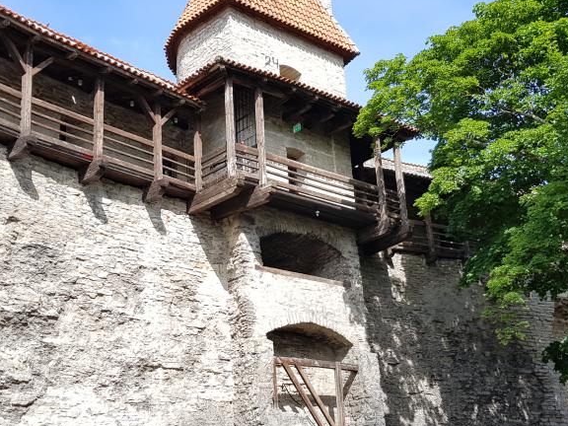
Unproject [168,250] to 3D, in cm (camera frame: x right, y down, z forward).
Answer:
(-240, 79, 1530)

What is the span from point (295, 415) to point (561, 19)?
9991 mm

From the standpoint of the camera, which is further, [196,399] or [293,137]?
[293,137]

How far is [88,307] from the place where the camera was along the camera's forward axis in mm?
13557

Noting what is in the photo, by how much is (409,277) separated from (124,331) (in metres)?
9.07

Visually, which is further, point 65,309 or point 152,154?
point 152,154

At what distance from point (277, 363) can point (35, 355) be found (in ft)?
16.5

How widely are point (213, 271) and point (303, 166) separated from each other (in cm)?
305

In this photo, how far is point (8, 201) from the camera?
43.2 feet

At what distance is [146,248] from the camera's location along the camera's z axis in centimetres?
1495

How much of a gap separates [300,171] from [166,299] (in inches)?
185

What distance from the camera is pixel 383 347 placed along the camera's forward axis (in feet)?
61.6

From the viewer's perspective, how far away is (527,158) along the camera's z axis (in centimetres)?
1564

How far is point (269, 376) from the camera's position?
14.8m

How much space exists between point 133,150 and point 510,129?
8416 mm

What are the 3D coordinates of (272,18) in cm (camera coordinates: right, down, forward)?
(-31, -530, 2057)

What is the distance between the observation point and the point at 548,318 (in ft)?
74.4

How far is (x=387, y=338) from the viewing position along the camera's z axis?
18963 millimetres

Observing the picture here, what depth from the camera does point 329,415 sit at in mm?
16032

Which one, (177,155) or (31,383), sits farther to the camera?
(177,155)

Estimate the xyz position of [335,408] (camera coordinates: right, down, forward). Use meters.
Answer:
(1.14, 4.33, 16.13)
